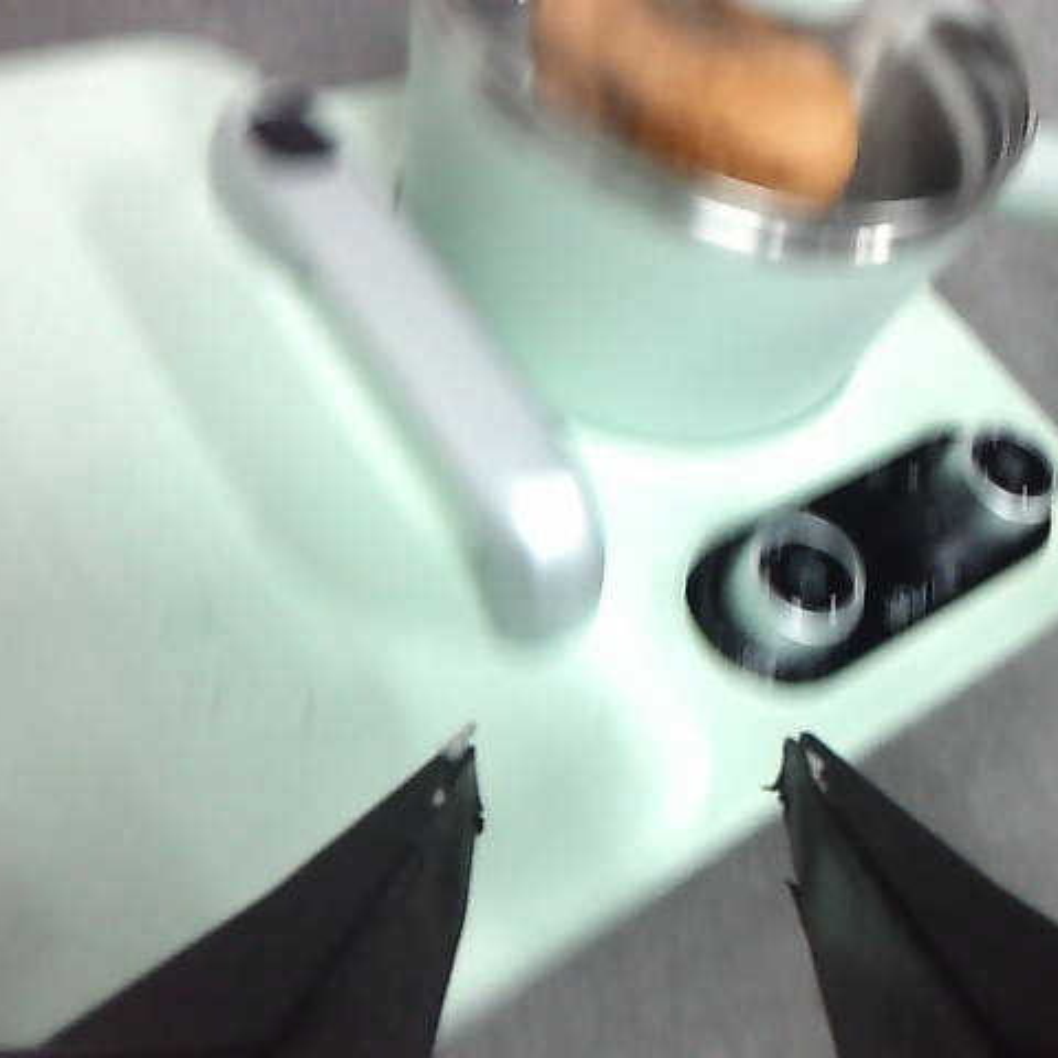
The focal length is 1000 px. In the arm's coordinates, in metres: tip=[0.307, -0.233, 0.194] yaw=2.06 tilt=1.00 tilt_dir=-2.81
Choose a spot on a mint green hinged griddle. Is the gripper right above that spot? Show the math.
Mint green hinged griddle: at (203, 627)
Going straight down, the gripper lands at: (542, 932)
Error right in the picture ≈ -0.069 m
Error up in the picture ≈ 0.049 m
Picture right, in the arm's axes = (cos(yaw), sin(yaw)) = (cos(2.06), sin(2.06)) = (-0.470, 0.883)
Picture up, in the arm's axes = (-sin(yaw), cos(yaw)) = (-0.883, -0.470)
Move = error right * picture right + error up * picture up = -0.069 * (-0.470, 0.883) + 0.049 * (-0.883, -0.470) = (-0.011, -0.084) m
Target = tip + move = (0.307, -0.233) + (-0.011, -0.084) = (0.296, -0.317) m
Distance to move = sqrt((-0.011)^2 + (-0.084)^2) = 0.085 m
Lined up (within 0.02 m)? 0.085 >= 0.02, so no
